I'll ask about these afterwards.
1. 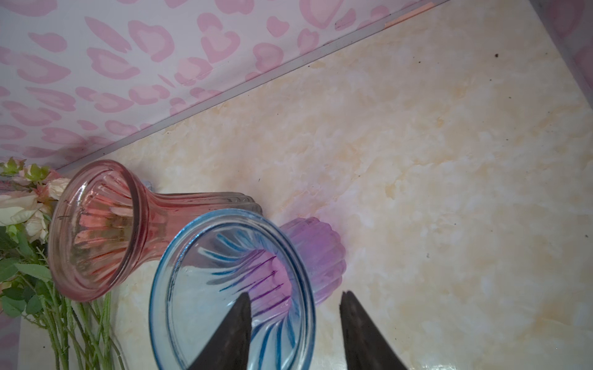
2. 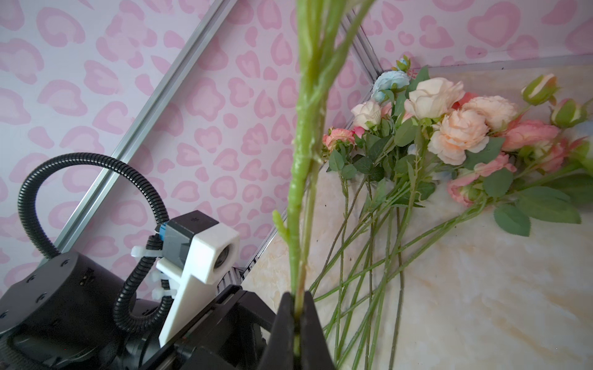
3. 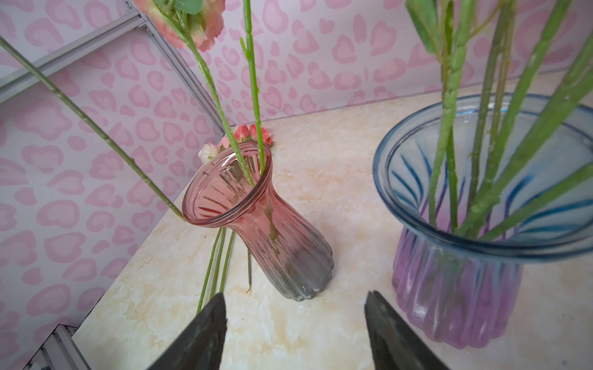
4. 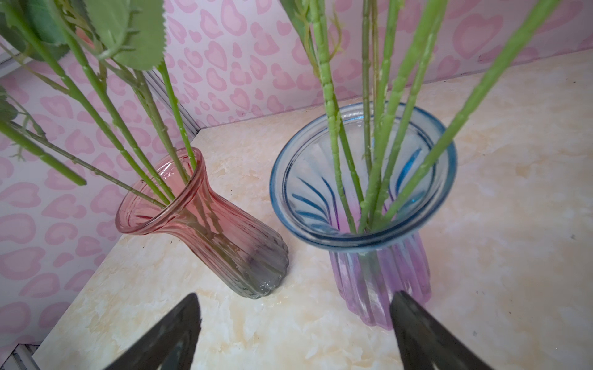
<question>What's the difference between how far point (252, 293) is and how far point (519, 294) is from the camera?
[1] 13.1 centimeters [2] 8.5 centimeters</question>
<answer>[2] 8.5 centimeters</answer>
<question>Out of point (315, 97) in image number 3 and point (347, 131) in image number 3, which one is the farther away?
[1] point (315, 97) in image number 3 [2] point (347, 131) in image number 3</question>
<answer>[1] point (315, 97) in image number 3</answer>
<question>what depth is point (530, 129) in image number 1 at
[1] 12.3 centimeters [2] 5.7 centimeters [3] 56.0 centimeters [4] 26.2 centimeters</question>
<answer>[4] 26.2 centimeters</answer>
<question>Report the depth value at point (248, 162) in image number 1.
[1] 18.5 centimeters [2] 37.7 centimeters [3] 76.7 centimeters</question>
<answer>[2] 37.7 centimeters</answer>
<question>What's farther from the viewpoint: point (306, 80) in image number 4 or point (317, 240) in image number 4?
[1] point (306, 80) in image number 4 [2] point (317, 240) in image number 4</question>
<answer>[1] point (306, 80) in image number 4</answer>
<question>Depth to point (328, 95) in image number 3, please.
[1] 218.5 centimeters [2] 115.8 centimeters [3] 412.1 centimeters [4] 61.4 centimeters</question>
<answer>[4] 61.4 centimeters</answer>
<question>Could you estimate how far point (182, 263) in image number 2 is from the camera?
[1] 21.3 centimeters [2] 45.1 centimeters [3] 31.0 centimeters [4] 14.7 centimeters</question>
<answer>[4] 14.7 centimeters</answer>
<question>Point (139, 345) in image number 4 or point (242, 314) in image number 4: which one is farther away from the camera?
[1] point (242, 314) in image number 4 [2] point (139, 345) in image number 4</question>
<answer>[1] point (242, 314) in image number 4</answer>
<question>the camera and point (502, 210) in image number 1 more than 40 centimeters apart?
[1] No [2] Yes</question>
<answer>[1] No</answer>
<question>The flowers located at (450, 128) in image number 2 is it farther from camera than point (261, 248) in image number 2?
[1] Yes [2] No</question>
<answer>[2] No</answer>
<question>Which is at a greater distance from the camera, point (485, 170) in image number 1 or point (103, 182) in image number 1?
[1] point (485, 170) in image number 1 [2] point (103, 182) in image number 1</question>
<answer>[1] point (485, 170) in image number 1</answer>
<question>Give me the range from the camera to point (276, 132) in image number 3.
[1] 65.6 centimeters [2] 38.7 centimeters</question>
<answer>[1] 65.6 centimeters</answer>
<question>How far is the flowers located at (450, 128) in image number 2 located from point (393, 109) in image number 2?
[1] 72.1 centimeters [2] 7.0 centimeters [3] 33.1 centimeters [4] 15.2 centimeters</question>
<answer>[4] 15.2 centimeters</answer>
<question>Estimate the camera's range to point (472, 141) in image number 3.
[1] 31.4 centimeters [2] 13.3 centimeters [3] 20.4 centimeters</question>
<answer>[2] 13.3 centimeters</answer>
